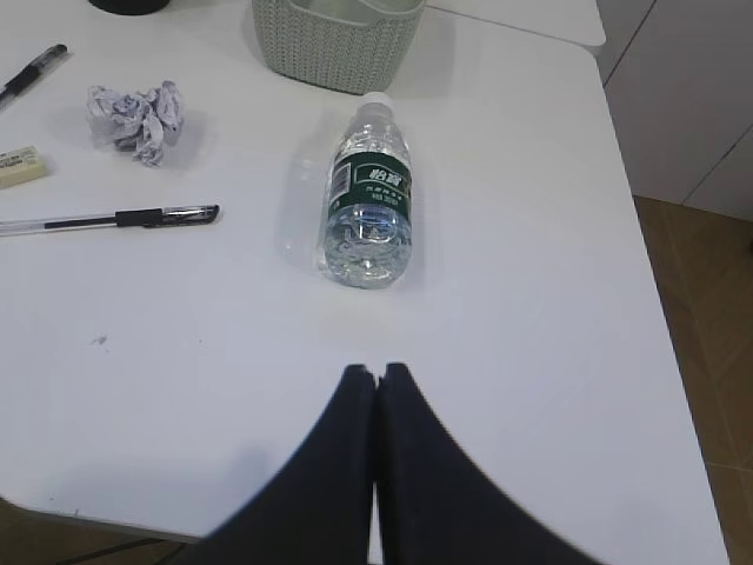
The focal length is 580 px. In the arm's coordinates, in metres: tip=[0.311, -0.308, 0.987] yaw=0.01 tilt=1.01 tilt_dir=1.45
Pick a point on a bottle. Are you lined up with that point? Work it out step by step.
Bottle: at (371, 194)
Going straight down, the gripper lands at: (281, 534)
Error right in the picture ≈ 0.041 m
Error up in the picture ≈ 0.205 m
Picture right, in the arm's axes = (cos(yaw), sin(yaw)) = (cos(0.01), sin(0.01)) = (1.000, 0.010)
Picture up, in the arm's axes = (-sin(yaw), cos(yaw)) = (-0.010, 1.000)
Move = error right × picture right + error up × picture up = 0.041 × (1.000, 0.010) + 0.205 × (-0.010, 1.000) = (0.039, 0.205) m
Target = tip + move = (0.311, -0.308) + (0.039, 0.205) = (0.350, -0.103) m
Length of the move = √(0.039² + 0.205²) = 0.209 m
Lined up (within 0.02 m)? 0.209 ≥ 0.02, so no
